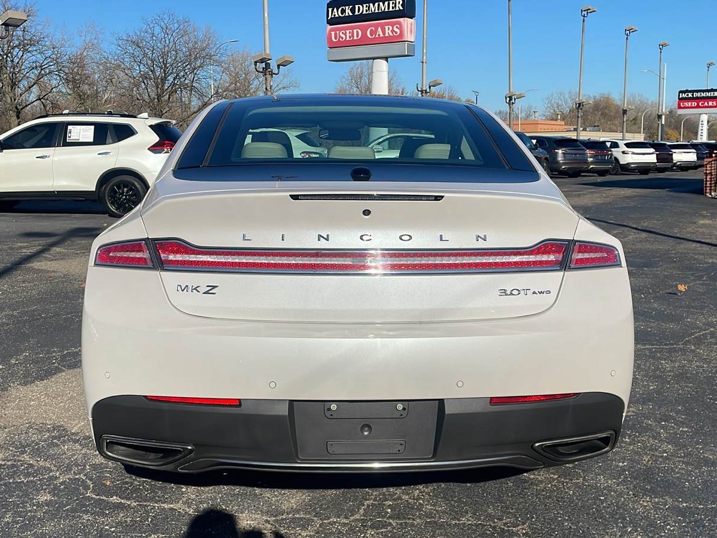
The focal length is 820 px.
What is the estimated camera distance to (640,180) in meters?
30.5

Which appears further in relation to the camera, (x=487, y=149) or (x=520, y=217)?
(x=487, y=149)

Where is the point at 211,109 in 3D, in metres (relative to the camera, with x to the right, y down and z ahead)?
(-0.69, -0.75, 3.86)

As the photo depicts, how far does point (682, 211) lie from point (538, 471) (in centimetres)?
1498

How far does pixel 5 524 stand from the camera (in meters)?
3.04

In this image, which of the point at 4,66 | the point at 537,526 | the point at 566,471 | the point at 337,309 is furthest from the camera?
the point at 4,66

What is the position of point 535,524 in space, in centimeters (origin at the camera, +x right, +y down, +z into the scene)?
(65, 94, 303)

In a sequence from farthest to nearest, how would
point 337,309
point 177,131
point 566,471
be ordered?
1. point 177,131
2. point 566,471
3. point 337,309

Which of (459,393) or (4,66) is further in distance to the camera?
(4,66)

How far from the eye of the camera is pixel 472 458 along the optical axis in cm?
265

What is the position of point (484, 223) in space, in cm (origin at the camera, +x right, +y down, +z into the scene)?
(40, -15, 263)

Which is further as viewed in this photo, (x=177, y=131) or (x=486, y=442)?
(x=177, y=131)

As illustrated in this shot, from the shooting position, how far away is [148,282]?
2.64 metres

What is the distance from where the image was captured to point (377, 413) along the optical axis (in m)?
2.55

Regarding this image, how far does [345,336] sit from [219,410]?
46 centimetres

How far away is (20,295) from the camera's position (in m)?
7.42

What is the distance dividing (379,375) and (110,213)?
41.2 feet

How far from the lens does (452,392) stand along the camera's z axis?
2543mm

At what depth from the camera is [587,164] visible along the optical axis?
3328cm

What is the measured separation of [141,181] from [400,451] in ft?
39.9

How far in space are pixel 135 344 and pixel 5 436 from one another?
1.77 m

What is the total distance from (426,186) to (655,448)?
191cm

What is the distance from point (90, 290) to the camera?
2.72 meters
